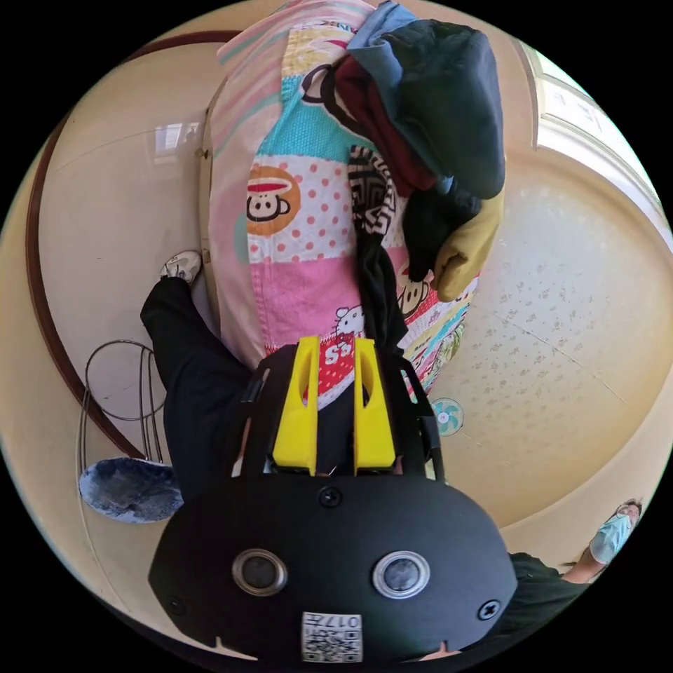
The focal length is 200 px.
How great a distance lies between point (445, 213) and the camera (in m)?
0.348

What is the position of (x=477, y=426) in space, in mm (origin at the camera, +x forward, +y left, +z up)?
(1893, -1640, -984)

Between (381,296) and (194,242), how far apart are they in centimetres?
96.2

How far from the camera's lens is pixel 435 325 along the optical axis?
1008 millimetres

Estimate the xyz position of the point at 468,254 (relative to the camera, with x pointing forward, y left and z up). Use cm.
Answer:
(34.9, -27.9, 19.2)

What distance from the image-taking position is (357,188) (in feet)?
0.900

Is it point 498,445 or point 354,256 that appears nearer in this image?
point 354,256

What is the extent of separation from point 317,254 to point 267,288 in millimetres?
100

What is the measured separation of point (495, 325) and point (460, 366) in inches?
23.17

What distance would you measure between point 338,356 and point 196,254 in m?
0.911

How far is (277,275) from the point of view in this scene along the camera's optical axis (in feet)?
0.986

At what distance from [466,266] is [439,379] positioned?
2032 millimetres

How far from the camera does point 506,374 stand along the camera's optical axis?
1535 mm

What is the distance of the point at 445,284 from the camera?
47.5 cm

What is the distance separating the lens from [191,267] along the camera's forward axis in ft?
2.464

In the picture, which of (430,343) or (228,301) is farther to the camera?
(430,343)

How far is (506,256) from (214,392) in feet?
6.860

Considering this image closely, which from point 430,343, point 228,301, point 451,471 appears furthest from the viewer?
point 451,471

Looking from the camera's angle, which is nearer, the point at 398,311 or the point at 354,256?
the point at 354,256

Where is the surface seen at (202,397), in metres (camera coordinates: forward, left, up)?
(0.382, 0.315, -0.123)

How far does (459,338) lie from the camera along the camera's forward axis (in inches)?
63.88

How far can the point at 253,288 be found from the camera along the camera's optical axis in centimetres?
32.2

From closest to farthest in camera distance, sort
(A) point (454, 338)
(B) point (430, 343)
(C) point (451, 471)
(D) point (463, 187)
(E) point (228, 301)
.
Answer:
(D) point (463, 187)
(E) point (228, 301)
(B) point (430, 343)
(A) point (454, 338)
(C) point (451, 471)
